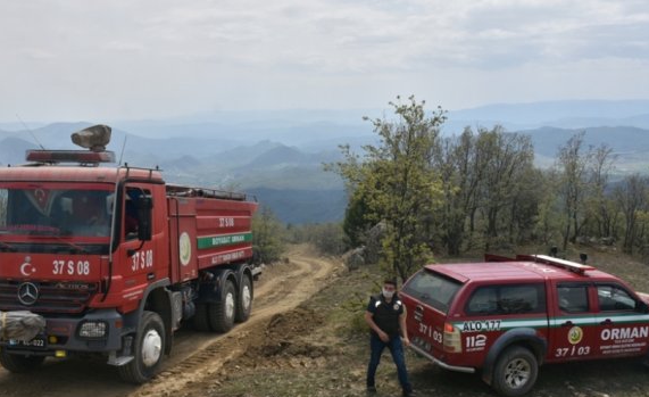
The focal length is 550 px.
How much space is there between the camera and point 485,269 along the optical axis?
8.98 m

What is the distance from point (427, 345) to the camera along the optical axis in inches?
326

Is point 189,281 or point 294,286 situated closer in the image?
point 189,281

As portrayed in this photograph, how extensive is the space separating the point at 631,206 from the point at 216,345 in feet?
111

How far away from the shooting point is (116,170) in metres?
8.28

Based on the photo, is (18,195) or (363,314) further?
(363,314)

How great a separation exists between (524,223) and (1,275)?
94.2 ft

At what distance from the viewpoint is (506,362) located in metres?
7.97

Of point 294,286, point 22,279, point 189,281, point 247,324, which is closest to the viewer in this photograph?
point 22,279

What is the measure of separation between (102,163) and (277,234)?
3666 centimetres

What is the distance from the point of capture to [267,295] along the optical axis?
63.7ft

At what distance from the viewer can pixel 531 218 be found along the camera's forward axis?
31208mm

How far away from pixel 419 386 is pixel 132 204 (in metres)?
5.21

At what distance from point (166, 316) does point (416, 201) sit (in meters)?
5.41

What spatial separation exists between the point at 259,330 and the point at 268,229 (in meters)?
28.7

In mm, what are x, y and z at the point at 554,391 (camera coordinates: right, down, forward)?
(3496, 2946, 8423)

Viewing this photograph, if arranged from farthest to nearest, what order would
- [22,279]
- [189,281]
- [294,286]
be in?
[294,286] → [189,281] → [22,279]

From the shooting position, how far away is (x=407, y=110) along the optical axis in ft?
36.5

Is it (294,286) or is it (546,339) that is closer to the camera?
(546,339)

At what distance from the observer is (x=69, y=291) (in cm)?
759

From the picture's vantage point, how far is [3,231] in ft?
25.4

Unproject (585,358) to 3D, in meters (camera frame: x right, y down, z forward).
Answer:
(4.08, 2.51, 8.67)

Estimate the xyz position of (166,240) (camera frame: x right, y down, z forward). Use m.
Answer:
(-2.78, 0.74, 9.56)
